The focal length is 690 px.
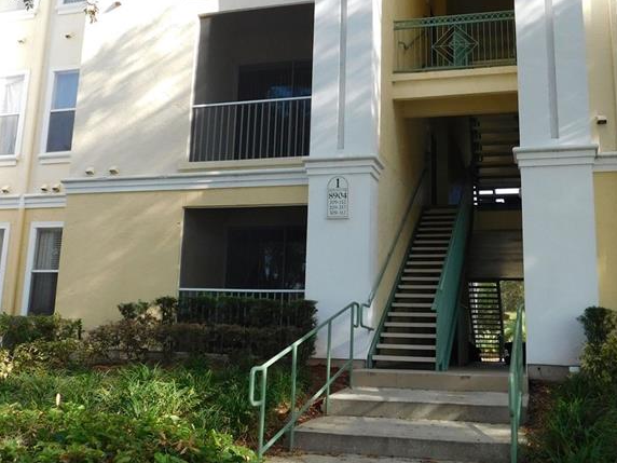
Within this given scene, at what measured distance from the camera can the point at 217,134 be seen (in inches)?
493

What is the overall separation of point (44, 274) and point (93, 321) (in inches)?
106

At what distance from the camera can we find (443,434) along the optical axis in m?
7.16

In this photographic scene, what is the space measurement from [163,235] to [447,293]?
4.92 metres

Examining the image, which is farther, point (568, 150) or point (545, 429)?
point (568, 150)

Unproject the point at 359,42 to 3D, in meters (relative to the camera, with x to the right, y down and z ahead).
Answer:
(0.82, -3.02, 10.85)

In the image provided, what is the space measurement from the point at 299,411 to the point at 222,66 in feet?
27.6

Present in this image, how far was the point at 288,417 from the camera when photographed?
7.74m

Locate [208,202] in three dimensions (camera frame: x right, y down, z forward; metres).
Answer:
(-1.73, -0.52, 11.96)

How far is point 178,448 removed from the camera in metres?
3.43

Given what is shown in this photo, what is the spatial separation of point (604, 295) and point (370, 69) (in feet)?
15.8

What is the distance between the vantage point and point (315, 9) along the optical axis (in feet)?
37.3

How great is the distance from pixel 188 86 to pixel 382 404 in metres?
6.97

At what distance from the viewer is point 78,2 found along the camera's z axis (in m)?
14.7

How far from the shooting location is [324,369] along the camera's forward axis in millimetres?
9756

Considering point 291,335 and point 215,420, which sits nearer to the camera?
point 215,420

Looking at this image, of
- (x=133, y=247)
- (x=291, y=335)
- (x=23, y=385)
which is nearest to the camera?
(x=23, y=385)

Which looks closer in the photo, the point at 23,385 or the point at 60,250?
the point at 23,385

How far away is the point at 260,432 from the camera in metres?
6.50

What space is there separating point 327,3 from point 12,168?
7820 millimetres

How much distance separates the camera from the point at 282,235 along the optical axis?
1392 cm

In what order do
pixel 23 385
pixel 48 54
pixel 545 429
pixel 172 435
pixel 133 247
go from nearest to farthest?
pixel 172 435, pixel 545 429, pixel 23 385, pixel 133 247, pixel 48 54

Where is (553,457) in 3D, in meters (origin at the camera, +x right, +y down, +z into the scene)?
(2.06, 1.88, 5.91)
